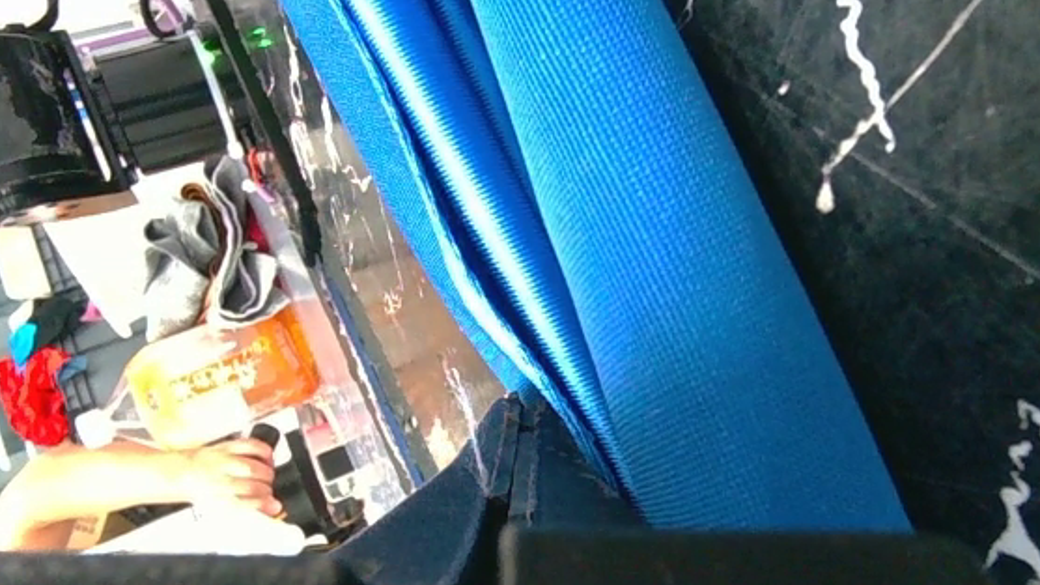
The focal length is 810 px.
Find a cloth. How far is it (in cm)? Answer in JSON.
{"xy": [27, 389], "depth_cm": 215.4}
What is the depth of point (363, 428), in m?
0.52
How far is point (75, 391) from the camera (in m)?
2.17
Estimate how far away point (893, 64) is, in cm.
6.1
